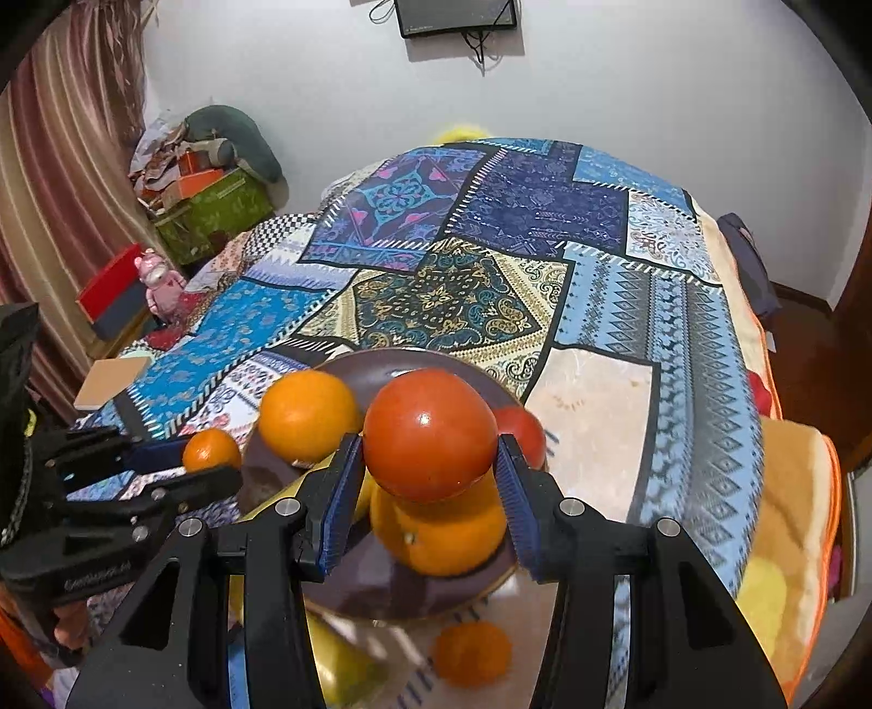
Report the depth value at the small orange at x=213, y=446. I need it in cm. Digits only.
14.3
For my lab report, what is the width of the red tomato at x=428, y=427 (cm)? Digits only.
4.3
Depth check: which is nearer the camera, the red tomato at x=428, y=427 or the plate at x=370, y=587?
red tomato
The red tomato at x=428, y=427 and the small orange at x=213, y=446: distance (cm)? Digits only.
12.1
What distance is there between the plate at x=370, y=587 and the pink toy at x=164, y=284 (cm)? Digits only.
96.8
